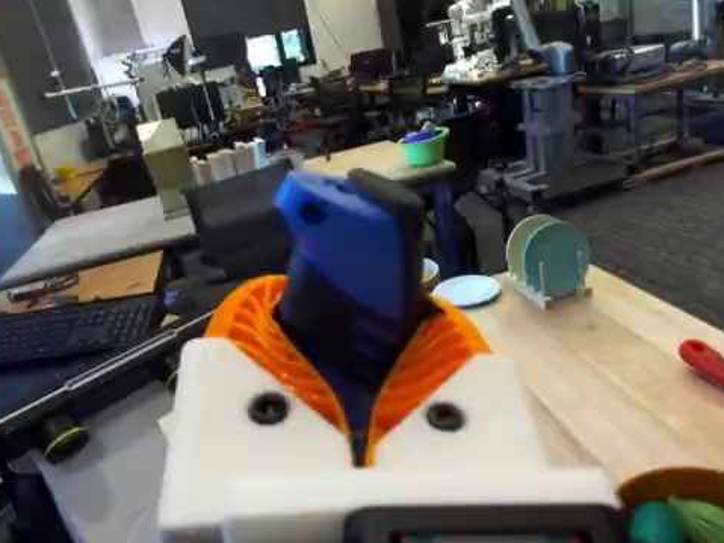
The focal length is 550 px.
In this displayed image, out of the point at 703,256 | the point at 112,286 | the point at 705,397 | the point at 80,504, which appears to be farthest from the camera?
the point at 703,256

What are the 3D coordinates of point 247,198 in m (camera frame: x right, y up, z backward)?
(-0.443, 0.281, -2.118)

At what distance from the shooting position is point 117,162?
4.693 meters

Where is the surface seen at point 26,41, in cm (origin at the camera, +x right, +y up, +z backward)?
(-288.2, 197.7, -464.8)

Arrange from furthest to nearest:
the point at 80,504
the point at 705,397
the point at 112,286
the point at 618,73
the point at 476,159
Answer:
the point at 618,73 > the point at 476,159 > the point at 112,286 > the point at 705,397 > the point at 80,504

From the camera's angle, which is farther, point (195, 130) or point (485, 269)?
point (195, 130)

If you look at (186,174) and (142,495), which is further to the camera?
(186,174)

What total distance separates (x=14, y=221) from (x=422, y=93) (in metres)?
3.536

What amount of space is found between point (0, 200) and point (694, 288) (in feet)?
10.932

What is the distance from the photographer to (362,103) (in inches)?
220.86

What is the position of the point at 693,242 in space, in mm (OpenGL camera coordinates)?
(1763, 154, -2975)

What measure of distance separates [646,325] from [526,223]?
9.28 inches

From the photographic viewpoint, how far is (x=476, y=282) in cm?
97.1

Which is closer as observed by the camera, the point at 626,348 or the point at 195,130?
the point at 626,348

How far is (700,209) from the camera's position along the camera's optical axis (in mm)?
3370

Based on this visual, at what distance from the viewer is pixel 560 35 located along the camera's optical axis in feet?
14.120

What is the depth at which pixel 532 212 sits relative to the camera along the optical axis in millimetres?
3806

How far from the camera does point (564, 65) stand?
3953 mm

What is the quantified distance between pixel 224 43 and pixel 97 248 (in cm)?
382.2

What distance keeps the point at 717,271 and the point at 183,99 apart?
400.1cm

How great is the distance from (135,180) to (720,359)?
4746 millimetres

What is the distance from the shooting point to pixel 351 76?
19.208 feet

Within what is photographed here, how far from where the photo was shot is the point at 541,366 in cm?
72.5
